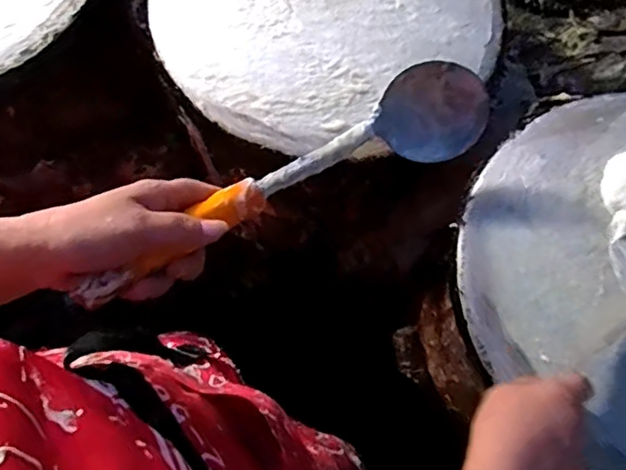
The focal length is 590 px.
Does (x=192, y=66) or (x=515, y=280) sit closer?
(x=515, y=280)

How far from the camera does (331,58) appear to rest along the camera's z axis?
603mm

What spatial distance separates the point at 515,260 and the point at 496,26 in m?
0.266

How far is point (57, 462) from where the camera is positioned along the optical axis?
0.864ft

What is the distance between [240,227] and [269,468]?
49.2cm

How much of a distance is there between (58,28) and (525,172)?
1.668 feet

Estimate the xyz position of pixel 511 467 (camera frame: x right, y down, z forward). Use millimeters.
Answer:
(135, 158, 404)

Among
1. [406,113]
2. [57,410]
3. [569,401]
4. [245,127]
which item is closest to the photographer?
[57,410]

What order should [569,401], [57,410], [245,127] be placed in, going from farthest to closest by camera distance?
[245,127], [569,401], [57,410]

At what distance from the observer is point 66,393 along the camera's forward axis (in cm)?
30.7

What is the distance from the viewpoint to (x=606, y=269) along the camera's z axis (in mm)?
537

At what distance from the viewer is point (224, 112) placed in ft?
1.947

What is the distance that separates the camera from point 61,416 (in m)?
0.289

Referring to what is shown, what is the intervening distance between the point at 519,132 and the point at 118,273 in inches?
16.32

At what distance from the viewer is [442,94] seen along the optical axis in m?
0.526

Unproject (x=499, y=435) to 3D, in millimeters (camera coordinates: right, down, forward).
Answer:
(133, 143, 421)

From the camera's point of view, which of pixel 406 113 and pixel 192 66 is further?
pixel 192 66

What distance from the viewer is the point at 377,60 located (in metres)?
0.606

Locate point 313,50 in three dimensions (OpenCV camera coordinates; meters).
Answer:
(0.000, -0.188, 0.604)

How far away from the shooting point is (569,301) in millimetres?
533

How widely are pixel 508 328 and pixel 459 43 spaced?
11.81 inches

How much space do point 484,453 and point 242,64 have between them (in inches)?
16.62

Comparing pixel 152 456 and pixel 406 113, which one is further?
pixel 406 113
